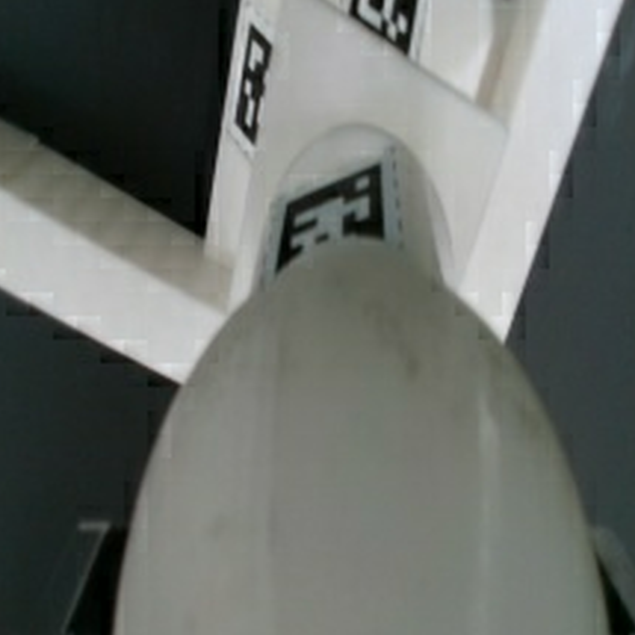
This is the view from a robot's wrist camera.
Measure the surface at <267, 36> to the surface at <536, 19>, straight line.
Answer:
roughly 3.2 in
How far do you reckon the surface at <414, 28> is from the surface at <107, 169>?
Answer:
roughly 4.6 in
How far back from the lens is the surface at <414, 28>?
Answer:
roughly 5.8 in
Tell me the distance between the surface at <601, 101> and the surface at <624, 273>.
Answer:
roughly 1.7 in
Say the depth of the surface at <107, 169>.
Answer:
roughly 7.0 in
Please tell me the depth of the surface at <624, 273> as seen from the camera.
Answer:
roughly 7.4 in
